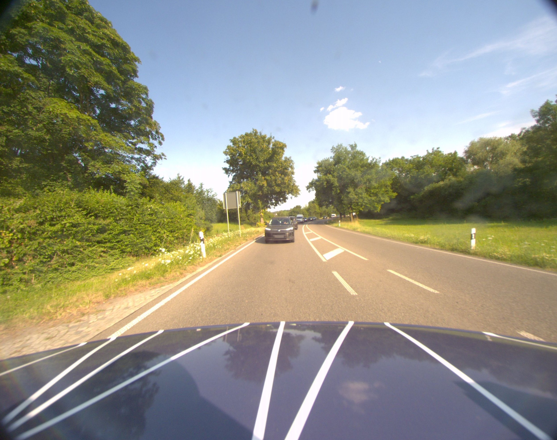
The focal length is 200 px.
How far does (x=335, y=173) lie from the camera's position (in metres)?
34.6

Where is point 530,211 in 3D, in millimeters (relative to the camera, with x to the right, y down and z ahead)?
(35524, -1129, 27709)

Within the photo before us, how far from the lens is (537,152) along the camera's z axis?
25.1m

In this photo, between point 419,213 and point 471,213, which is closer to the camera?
point 471,213

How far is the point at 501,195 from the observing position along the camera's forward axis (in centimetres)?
3059

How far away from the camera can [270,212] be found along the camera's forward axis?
67.4 metres

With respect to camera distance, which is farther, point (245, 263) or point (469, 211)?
point (469, 211)

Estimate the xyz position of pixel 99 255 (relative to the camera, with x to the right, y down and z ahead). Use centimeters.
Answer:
(-580, 114, 668)

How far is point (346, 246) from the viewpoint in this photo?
11150 mm

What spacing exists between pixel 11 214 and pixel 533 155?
44835mm

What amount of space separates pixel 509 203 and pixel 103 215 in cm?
4703

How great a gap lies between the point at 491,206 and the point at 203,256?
147ft

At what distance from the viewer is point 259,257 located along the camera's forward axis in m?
8.64

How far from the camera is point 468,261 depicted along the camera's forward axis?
719cm

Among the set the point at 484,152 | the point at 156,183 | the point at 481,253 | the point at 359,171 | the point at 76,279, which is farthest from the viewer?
the point at 484,152

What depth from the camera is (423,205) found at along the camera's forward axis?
4680cm

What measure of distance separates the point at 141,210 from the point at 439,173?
6494cm

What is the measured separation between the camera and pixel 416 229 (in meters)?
25.1

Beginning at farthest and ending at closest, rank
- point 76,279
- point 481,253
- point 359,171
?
point 359,171 → point 481,253 → point 76,279

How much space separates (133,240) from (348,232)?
18234 millimetres

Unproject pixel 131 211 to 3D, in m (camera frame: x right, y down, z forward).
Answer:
(-6.30, -0.35, 8.84)

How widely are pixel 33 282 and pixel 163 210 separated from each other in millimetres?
6326

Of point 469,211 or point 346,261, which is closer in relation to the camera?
point 346,261
